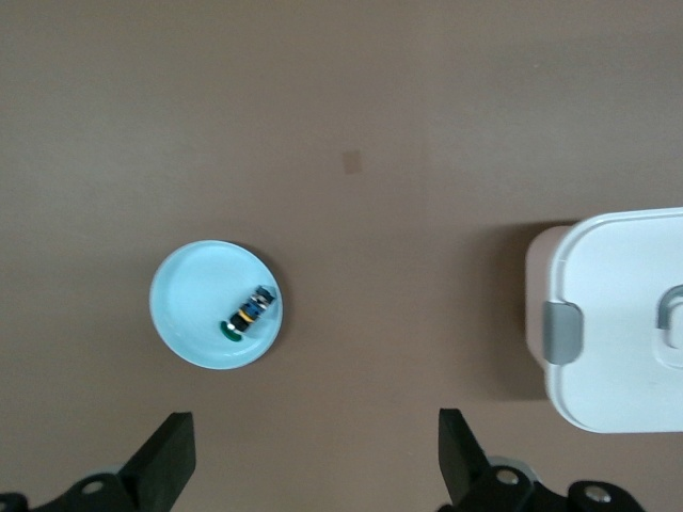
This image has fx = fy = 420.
Between the point at (x=620, y=493) and the point at (x=637, y=478), the greater distance from the camera belongs to the point at (x=637, y=478).
Comparing the point at (x=598, y=364) and the point at (x=529, y=128), the more distant object is the point at (x=529, y=128).
distance from the point at (x=529, y=128) to the point at (x=598, y=364) is roughly 305 millimeters
In this image, the depth of the point at (x=134, y=46) is roughly 545 millimeters.
From where the picture was taken, the point at (x=528, y=293) is about 555 millimeters away.
The camera sees the point at (x=350, y=107) at a depth of 547 millimeters.
